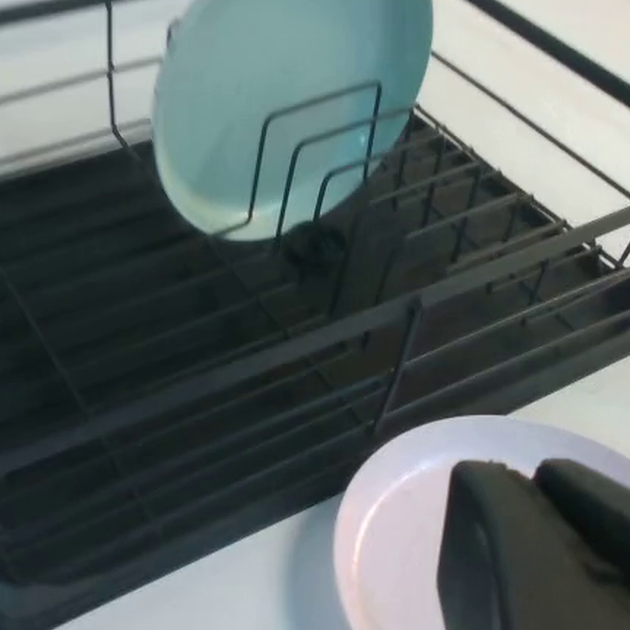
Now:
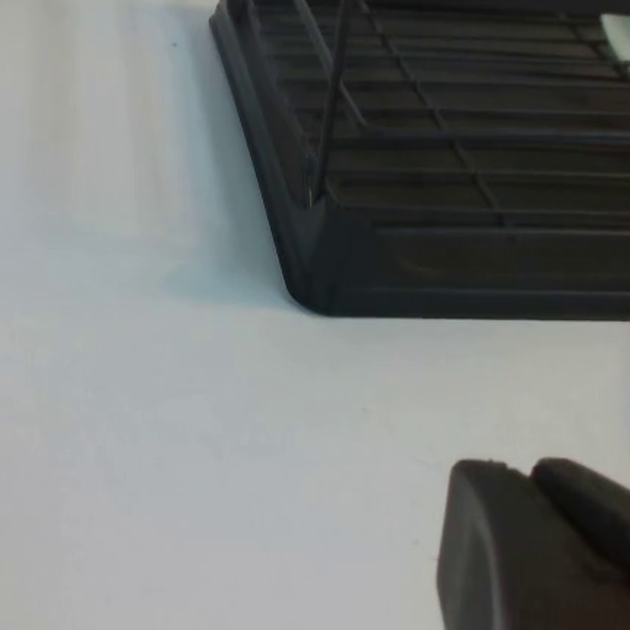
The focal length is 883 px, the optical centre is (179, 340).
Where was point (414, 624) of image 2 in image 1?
out of view
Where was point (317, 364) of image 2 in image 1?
out of view
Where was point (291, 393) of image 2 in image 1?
out of view
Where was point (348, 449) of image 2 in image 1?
out of view
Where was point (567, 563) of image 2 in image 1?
on the gripper
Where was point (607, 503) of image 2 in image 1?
on the gripper
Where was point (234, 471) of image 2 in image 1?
out of view
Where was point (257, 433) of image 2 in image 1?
out of view
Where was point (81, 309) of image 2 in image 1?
out of view
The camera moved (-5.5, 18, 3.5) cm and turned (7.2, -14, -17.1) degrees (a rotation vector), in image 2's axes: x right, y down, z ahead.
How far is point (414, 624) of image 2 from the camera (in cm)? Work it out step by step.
Same point in image 1: out of view, so can't triangulate
Estimated depth ≈ 25.2 cm
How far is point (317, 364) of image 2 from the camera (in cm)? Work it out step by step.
Same point in image 1: out of view, so can't triangulate
Estimated depth ≈ 33.4 cm
